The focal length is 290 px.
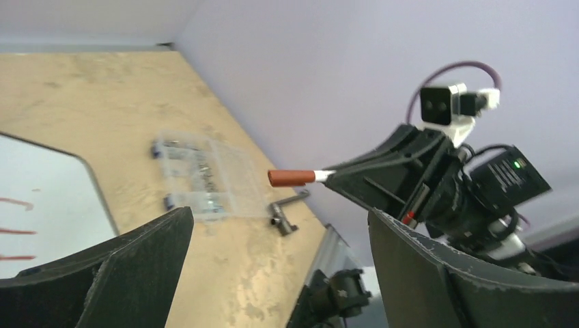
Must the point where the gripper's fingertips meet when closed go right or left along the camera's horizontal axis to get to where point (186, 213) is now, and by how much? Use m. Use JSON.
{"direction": "left", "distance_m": 0.044}

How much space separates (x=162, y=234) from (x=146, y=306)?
26 millimetres

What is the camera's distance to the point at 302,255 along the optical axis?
76.0 cm

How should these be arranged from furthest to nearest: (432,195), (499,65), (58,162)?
(499,65), (58,162), (432,195)

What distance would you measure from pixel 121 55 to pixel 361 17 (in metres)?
0.574

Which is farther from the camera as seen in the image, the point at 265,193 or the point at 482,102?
the point at 265,193

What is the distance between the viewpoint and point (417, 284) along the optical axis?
0.291ft

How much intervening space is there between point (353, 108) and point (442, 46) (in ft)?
0.811

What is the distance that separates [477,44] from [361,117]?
0.976 ft

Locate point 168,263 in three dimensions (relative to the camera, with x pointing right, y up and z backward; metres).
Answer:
(-0.052, -0.040, -0.120)

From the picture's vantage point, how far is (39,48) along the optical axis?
539 millimetres

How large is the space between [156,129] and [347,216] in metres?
0.590

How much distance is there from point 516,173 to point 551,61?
484 millimetres

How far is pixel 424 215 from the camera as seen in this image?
0.930ft

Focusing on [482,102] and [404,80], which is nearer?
[482,102]

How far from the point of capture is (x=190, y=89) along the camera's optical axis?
80.7cm

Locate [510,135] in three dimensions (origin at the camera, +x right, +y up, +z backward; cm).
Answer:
(50.1, 7.2, -67.2)

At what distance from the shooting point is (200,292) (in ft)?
1.663

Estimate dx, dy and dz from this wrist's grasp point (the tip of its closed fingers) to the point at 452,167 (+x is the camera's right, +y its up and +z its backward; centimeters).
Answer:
(16.1, 2.3, -13.3)

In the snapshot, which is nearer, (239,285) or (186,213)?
(186,213)

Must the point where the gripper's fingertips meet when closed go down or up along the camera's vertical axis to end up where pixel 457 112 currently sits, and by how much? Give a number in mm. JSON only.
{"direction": "up", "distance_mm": 80}

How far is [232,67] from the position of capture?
85.3 centimetres

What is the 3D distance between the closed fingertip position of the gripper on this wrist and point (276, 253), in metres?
0.580

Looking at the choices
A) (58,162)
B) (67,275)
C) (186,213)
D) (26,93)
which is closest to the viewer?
(67,275)

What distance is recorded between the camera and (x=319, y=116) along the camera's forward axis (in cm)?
81.8

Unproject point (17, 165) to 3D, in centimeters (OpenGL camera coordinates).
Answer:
(-31.5, 0.1, -33.0)

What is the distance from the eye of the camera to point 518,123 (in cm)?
65.7
